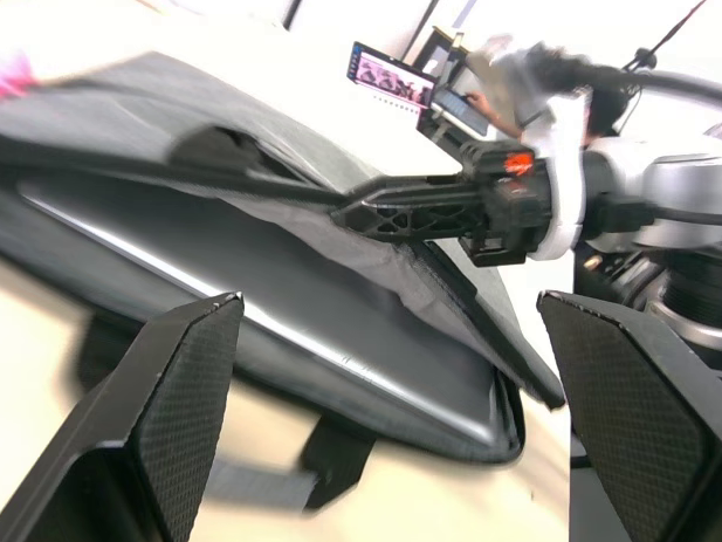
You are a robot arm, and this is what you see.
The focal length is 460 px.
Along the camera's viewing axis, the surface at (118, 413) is 6 centimetres out.
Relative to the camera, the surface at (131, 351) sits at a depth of 7 centimetres.
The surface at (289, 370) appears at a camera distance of 25 centimetres.
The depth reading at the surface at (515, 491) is 29 centimetres.
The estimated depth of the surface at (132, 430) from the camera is 6 centimetres.
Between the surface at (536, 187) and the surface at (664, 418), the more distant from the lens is the surface at (536, 187).
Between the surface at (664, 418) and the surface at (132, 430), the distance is 7 centimetres.
